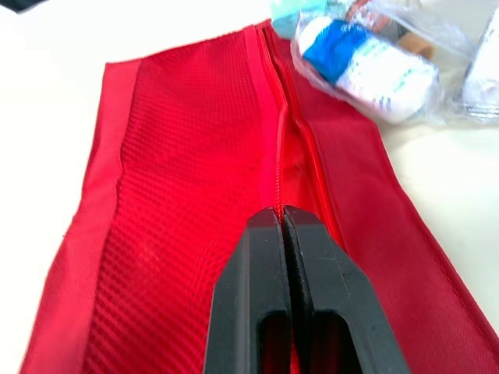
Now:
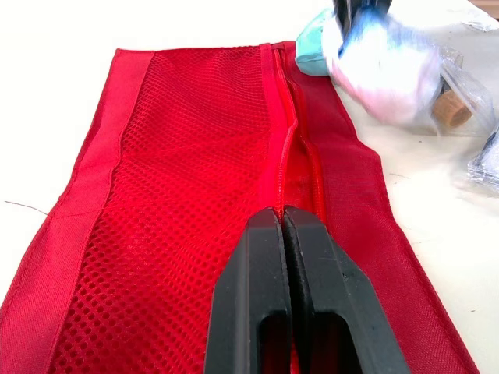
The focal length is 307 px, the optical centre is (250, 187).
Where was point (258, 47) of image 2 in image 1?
[242, 31]
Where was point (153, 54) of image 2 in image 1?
[141, 61]
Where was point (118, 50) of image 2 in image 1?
[107, 64]
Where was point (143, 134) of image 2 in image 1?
[137, 142]
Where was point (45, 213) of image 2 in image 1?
[62, 234]
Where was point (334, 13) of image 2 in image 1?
out of view
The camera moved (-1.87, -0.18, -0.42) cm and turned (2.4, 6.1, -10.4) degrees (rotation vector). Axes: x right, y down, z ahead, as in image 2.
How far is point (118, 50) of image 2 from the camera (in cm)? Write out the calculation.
Match in image 1: (107, 64)
Lens distortion: small
With the camera's turn undone = (107, 64) rotated by (-2.4, -6.1, 10.4) degrees = (93, 45)
Disparity in x = 93 − 118 = -25 px
Pixels from centre = 93 − 250 = -157 px
Depth = (focal length × move right − pixels from centre × move ahead) ÷ disparity = (307 × (-1.87) − (-157) × (-0.42)) ÷ (-25) = (-574.09 − 65.94) ÷ (-25) = -640.03 ÷ (-25) = 25.6 cm
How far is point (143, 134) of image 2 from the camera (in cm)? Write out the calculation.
Match in image 1: (137, 142)
Lens distortion: small
With the camera's turn undone = (137, 142) rotated by (-2.4, -6.1, 10.4) degrees = (109, 130)
Disparity in x = 109 − 143 = -34 px
Pixels from centre = 109 − 250 = -141 px
Depth = (focal length × move right − pixels from centre × move ahead) ÷ disparity = (307 × (-1.87) − (-141) × (-0.42)) ÷ (-34) = (-574.09 − 59.22) ÷ (-34) = -633.31 ÷ (-34) = 18.6 cm
